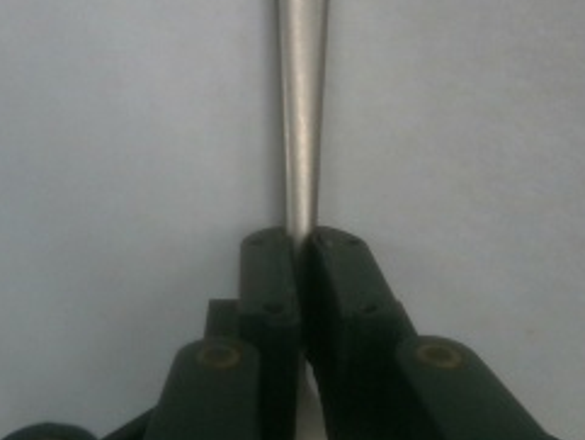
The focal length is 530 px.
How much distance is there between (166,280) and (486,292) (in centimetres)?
6.8

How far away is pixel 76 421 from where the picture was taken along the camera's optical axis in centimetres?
10.8

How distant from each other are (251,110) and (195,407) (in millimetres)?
66

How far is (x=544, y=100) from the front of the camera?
11.2 cm

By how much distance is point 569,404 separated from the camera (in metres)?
0.12

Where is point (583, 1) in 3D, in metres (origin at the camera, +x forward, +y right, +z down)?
(0.111, 0.058, -0.044)

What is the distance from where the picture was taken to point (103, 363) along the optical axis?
10.8 cm

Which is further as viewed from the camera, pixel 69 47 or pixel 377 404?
pixel 69 47

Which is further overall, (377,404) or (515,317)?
(515,317)

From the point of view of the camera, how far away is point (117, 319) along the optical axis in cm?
10.7

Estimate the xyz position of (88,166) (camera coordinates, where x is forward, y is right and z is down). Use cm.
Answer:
(10.4, -4.1, -1.1)

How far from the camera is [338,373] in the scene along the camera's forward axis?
72mm

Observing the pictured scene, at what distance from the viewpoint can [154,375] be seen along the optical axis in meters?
0.11

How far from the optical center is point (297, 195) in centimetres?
10.1

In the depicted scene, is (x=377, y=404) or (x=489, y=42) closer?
(x=377, y=404)

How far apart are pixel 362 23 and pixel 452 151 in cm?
3.2

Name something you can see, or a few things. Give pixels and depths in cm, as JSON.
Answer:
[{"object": "fork", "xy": [302, 88], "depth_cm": 10.2}]

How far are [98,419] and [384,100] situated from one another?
0.09 metres
